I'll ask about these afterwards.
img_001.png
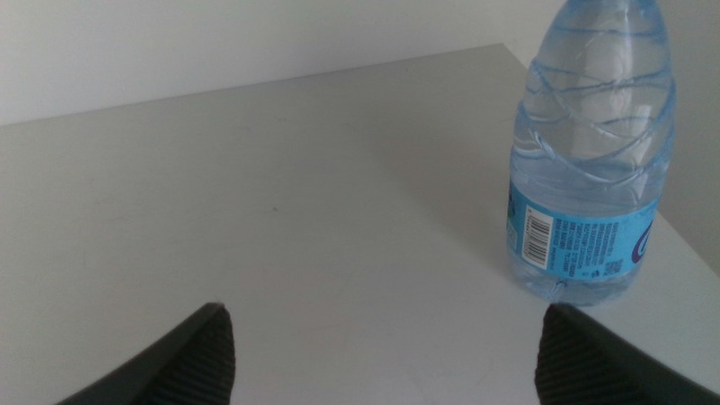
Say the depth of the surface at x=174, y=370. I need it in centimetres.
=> 9 cm
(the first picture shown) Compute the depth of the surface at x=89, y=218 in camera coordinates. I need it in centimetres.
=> 37 cm
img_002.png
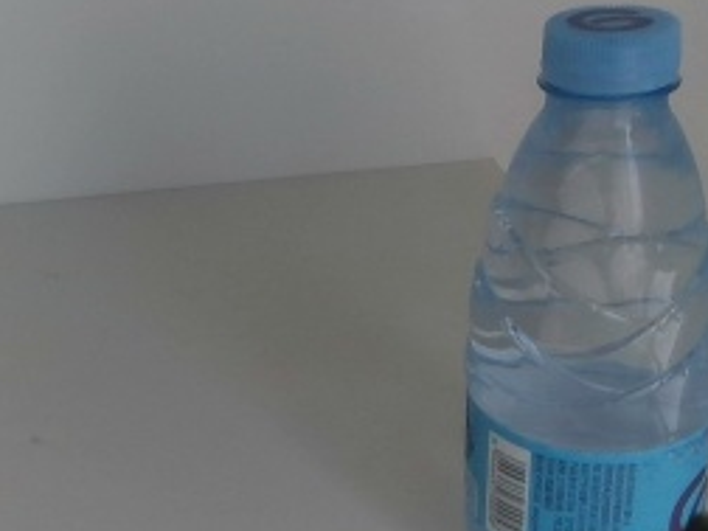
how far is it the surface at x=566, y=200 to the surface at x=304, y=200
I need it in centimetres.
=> 32 cm
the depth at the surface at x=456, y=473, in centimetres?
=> 42 cm
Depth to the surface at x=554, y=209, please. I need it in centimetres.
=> 32 cm
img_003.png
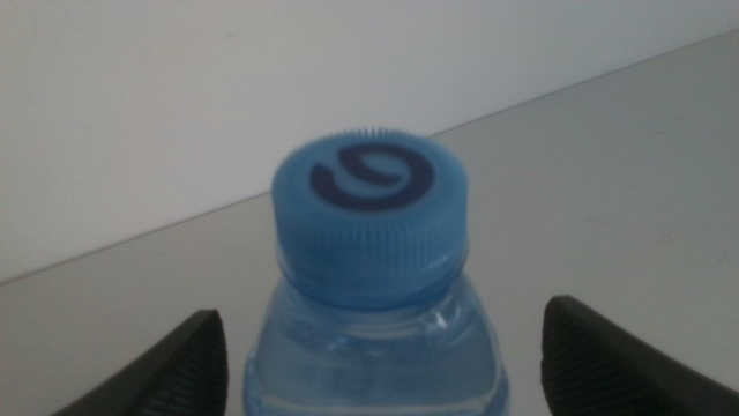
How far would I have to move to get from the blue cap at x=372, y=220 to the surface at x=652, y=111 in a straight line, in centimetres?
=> 28 cm
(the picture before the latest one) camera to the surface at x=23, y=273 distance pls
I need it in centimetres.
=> 56 cm
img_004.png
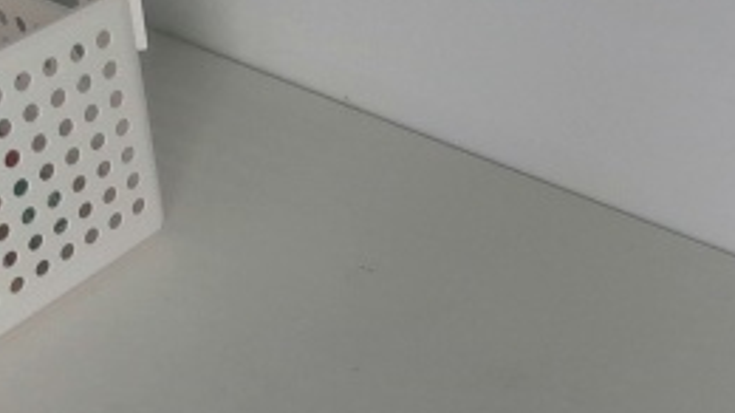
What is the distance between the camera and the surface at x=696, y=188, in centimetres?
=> 64 cm
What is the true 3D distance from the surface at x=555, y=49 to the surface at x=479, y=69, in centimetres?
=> 6 cm
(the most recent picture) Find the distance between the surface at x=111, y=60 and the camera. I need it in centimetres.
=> 62 cm
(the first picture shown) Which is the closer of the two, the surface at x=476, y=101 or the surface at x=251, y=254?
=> the surface at x=251, y=254
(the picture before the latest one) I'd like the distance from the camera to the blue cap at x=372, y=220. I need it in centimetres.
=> 34 cm
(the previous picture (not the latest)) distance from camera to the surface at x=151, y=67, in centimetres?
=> 26 cm
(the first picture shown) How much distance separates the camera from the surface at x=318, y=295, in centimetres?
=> 28 cm
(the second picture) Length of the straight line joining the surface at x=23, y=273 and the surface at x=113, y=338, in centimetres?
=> 8 cm
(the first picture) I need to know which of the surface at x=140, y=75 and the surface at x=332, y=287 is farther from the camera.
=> the surface at x=140, y=75
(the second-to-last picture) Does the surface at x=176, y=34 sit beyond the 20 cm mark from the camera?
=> yes
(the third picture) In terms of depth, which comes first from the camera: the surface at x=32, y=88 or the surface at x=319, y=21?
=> the surface at x=32, y=88
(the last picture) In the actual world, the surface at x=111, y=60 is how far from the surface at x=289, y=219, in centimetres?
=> 13 cm
